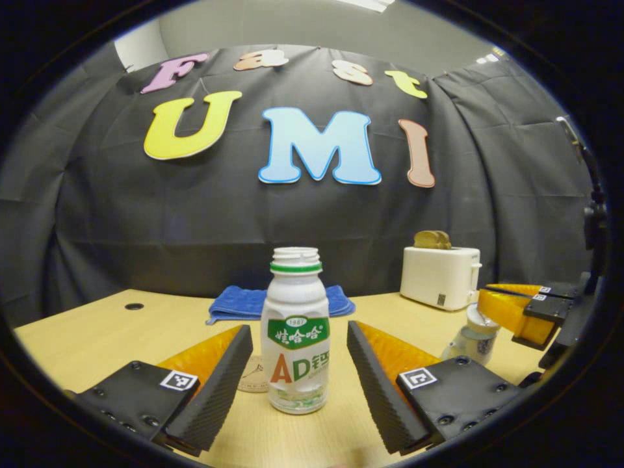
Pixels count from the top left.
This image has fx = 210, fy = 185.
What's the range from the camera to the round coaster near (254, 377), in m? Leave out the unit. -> 0.224
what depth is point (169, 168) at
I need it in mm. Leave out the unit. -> 520
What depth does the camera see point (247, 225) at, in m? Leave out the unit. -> 0.564
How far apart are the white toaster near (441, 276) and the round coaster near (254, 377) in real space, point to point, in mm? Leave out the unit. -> 488
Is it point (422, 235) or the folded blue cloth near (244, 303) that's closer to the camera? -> folded blue cloth near (244, 303)
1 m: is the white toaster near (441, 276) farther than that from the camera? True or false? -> false
